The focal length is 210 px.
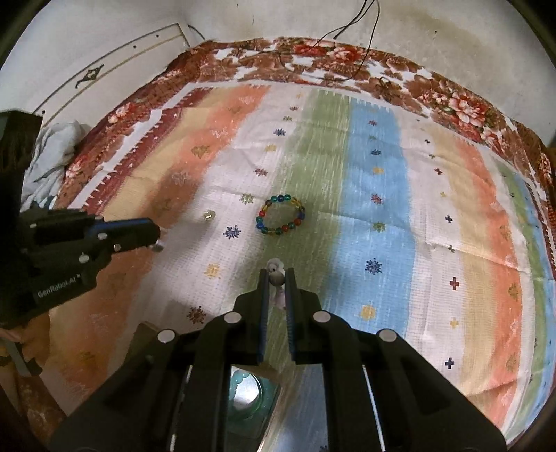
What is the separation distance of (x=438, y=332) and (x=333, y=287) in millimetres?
164

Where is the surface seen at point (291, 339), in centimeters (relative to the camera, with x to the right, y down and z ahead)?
(0.5, 4.4, 7.4)

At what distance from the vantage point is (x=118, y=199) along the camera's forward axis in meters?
0.32

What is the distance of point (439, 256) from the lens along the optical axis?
248 millimetres

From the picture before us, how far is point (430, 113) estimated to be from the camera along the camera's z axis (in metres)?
0.48

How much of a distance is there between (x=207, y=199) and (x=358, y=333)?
28.9 centimetres

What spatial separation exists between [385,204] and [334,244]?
0.370 feet

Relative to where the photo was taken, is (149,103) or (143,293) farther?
(149,103)

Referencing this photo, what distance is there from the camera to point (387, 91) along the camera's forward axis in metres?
0.53

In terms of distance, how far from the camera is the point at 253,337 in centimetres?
7.2

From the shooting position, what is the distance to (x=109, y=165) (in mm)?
376

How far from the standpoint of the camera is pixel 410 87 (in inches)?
21.07

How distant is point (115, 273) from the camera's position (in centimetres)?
23.8

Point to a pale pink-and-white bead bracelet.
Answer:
(276, 274)

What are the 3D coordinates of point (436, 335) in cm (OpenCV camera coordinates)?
(20.6, 14.3, 19.1)

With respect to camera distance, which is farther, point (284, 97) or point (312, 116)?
point (284, 97)

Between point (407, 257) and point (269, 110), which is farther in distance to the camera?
point (269, 110)

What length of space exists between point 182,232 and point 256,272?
0.399 ft
